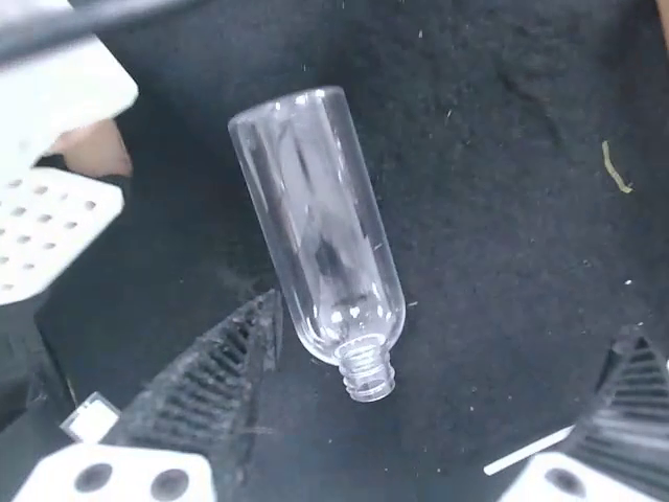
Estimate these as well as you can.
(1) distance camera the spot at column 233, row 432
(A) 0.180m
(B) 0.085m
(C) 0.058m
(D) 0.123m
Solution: (B)
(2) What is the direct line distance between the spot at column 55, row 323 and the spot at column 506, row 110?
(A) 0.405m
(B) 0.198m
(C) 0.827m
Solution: (B)
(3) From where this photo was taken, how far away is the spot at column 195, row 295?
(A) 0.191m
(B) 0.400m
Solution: (A)
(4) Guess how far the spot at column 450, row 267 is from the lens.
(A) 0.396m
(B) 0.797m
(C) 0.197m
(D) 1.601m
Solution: (C)
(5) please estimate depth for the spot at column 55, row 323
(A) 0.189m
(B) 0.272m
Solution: (A)
